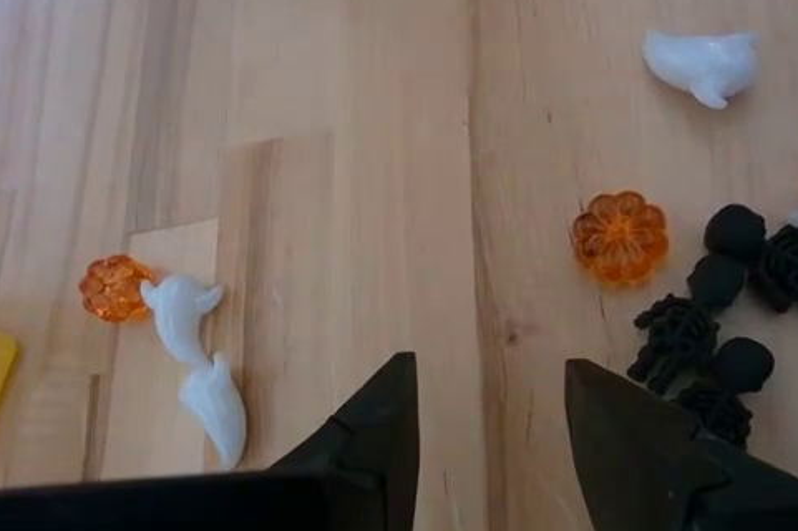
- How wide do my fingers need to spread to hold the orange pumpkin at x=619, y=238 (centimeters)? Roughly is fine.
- 2 centimeters
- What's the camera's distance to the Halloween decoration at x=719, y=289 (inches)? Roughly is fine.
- 5 inches
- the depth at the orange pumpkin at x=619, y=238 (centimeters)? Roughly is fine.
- 13 centimeters
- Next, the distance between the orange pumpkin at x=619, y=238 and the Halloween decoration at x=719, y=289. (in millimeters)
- 25 millimeters
